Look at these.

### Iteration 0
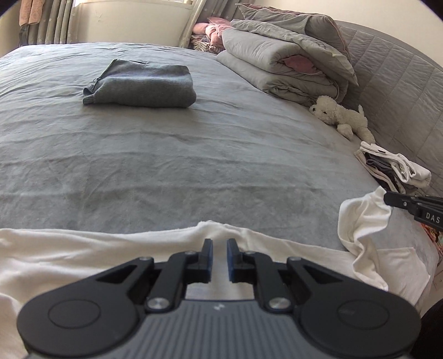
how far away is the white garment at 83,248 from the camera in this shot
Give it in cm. 13.8
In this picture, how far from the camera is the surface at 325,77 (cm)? 78.2
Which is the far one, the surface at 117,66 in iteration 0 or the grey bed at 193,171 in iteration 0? surface at 117,66 in iteration 0
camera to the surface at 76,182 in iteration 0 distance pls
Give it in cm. 18.5

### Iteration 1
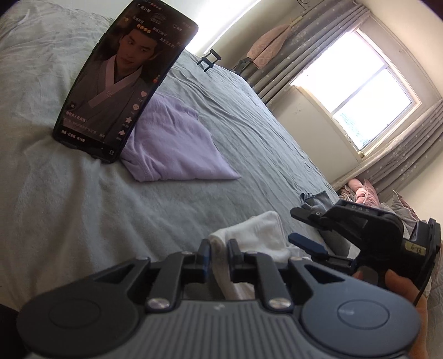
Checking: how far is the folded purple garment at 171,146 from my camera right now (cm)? 24.4
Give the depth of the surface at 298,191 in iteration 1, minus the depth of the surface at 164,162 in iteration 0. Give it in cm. 37.2
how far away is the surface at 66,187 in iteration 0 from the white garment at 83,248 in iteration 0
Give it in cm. 8.1
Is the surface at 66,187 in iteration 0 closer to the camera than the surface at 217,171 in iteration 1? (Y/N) Y
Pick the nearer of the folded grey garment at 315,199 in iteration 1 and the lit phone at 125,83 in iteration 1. lit phone
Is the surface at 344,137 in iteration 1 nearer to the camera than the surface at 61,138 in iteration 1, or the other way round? surface at 61,138 in iteration 1
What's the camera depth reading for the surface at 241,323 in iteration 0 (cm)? 5.1
